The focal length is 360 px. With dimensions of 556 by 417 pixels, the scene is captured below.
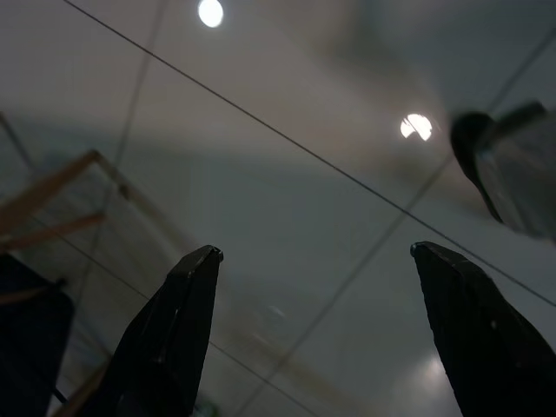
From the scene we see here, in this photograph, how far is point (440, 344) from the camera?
3.63 inches

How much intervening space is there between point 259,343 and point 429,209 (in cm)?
55.5

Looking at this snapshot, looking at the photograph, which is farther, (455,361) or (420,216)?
(420,216)

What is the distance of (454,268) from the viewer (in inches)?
3.46

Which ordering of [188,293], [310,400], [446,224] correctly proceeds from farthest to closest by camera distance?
1. [310,400]
2. [446,224]
3. [188,293]

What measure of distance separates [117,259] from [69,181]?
0.886ft

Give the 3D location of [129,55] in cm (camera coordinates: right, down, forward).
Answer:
(-32.5, -33.3, 76.8)

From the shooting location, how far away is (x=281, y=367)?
3.099 feet

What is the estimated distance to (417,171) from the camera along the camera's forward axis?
26.33 inches

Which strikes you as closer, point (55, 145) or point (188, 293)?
point (188, 293)

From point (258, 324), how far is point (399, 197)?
19.14 inches

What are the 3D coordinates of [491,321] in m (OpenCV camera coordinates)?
(0.043, 0.023, 0.072)

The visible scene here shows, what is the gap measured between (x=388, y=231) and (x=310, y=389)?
0.500 metres

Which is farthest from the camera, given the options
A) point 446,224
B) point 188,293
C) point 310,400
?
point 310,400

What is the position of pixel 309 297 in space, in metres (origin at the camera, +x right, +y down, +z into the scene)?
(0.072, 0.214, 0.854)

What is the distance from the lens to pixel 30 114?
91.1cm

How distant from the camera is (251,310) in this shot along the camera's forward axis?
0.912 meters

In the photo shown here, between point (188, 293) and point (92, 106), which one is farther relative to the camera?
point (92, 106)

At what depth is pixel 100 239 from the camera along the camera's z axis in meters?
0.976

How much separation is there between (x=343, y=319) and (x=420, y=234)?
282 millimetres

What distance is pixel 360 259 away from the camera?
77.1 centimetres

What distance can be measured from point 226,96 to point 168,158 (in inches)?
8.70

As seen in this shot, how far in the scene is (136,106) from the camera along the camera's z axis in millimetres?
818
